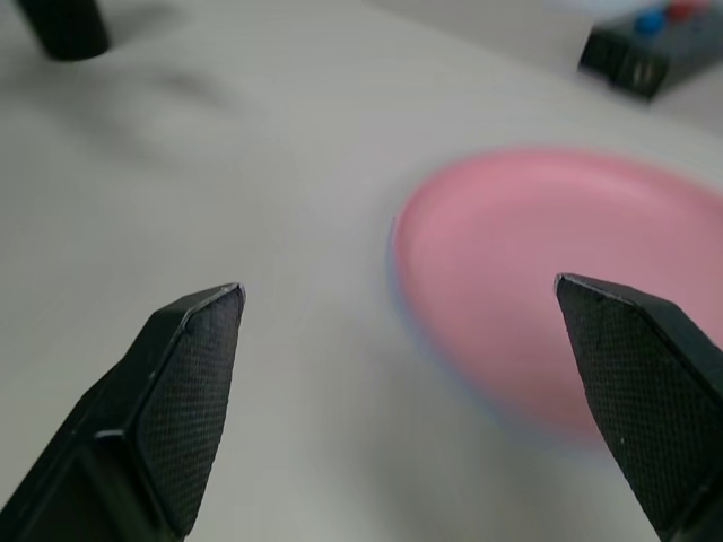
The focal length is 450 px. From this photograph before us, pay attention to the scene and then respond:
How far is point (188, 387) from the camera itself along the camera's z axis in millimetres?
70

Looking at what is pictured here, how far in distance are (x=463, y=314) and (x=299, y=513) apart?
0.370 feet

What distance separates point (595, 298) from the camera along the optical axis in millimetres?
85

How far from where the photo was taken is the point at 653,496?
69 mm

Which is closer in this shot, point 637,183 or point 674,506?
point 674,506

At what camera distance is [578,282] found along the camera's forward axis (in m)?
0.092

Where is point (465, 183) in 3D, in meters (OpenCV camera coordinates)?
(0.067, -0.053, 0.275)

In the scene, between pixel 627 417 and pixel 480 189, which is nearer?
pixel 627 417

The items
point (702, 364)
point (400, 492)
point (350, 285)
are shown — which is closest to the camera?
point (702, 364)

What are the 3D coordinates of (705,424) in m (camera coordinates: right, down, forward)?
(0.047, 0.021, 0.060)

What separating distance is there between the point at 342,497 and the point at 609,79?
0.430m

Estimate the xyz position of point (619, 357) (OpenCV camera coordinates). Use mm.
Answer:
(46, 16, 78)

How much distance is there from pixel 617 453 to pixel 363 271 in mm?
175

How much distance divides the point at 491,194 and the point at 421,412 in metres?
0.150

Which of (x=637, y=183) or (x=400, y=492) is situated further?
(x=637, y=183)

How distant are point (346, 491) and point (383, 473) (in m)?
0.016

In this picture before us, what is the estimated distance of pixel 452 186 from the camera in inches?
10.69

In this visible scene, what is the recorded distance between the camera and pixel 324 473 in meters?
0.171

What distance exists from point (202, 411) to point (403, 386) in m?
0.133

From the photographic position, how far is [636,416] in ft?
0.239

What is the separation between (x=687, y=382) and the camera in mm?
62

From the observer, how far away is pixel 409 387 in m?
0.195

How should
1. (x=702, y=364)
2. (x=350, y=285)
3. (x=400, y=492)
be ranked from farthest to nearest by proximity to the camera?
(x=350, y=285)
(x=400, y=492)
(x=702, y=364)
